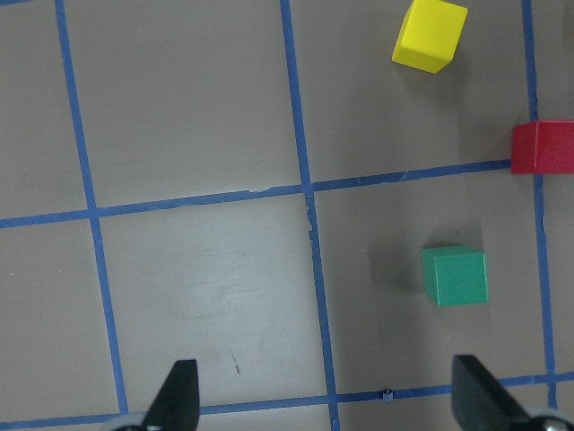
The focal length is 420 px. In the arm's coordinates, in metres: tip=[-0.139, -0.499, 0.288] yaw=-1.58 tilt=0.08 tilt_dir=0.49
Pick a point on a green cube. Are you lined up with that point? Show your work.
Green cube: at (453, 269)
Spot straight below the gripper: (313, 257)
Error right in the picture ≈ 0.134 m
Error up in the picture ≈ -0.007 m
Picture right, in the arm's axes = (cos(yaw), sin(yaw)) = (cos(-1.58), sin(-1.58)) = (-0.009, -1.000)
Picture up, in the arm's axes = (-sin(yaw), cos(yaw)) = (1.000, -0.009)
Move = error right · picture right + error up · picture up = 0.134 · (-0.009, -1.000) + (-0.007) · (1.000, -0.009) = (-0.008, -0.134) m
Goal = tip + move = (-0.139, -0.499) + (-0.008, -0.134) = (-0.147, -0.633) m
Distance to move = √((-0.008)² + (-0.134)²) = 0.134 m
Lined up (within 0.02 m)? 0.134 ≥ 0.02, so no
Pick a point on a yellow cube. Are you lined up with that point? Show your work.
Yellow cube: at (433, 22)
Spot straight below the gripper: (313, 257)
Error right in the picture ≈ 0.114 m
Error up in the picture ≈ 0.224 m
Picture right, in the arm's axes = (cos(yaw), sin(yaw)) = (cos(-1.58), sin(-1.58)) = (-0.009, -1.000)
Picture up, in the arm's axes = (-sin(yaw), cos(yaw)) = (1.000, -0.009)
Move = error right · picture right + error up · picture up = 0.114 · (-0.009, -1.000) + 0.224 · (1.000, -0.009) = (0.223, -0.116) m
Goal = tip + move = (-0.139, -0.499) + (0.223, -0.116) = (0.084, -0.615) m
Distance to move = √(0.223² + (-0.116)²) = 0.251 m
Lined up (within 0.02 m)? 0.251 ≥ 0.02, so no
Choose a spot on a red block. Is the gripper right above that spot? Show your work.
Red block: at (543, 144)
Spot straight below the gripper: (313, 257)
Error right in the picture ≈ 0.215 m
Error up in the picture ≈ 0.111 m
Picture right, in the arm's axes = (cos(yaw), sin(yaw)) = (cos(-1.58), sin(-1.58)) = (-0.009, -1.000)
Picture up, in the arm's axes = (-sin(yaw), cos(yaw)) = (1.000, -0.009)
Move = error right · picture right + error up · picture up = 0.215 · (-0.009, -1.000) + 0.111 · (1.000, -0.009) = (0.109, -0.216) m
Goal = tip + move = (-0.139, -0.499) + (0.109, -0.216) = (-0.030, -0.715) m
Distance to move = √(0.109² + (-0.216)²) = 0.242 m
Lined up (within 0.02 m)? 0.242 ≥ 0.02, so no
